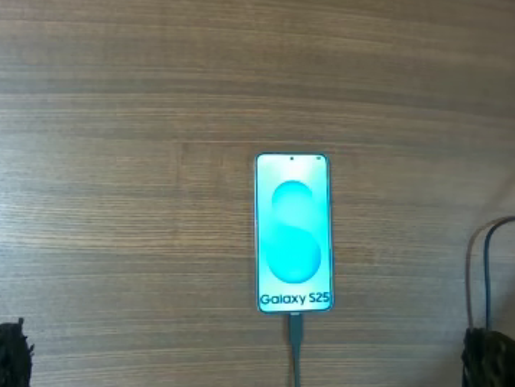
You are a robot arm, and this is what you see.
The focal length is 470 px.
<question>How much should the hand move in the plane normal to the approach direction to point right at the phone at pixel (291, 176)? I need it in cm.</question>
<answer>To line the gripper up with the phone at pixel (291, 176) in its own frame, it should move 3.3 centimetres to the right and 11.1 centimetres down.</answer>
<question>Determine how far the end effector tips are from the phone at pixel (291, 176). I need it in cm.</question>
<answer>The distance separating the phone from the fingertips is 34.6 centimetres.</answer>
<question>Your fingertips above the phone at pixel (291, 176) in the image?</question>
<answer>No.</answer>
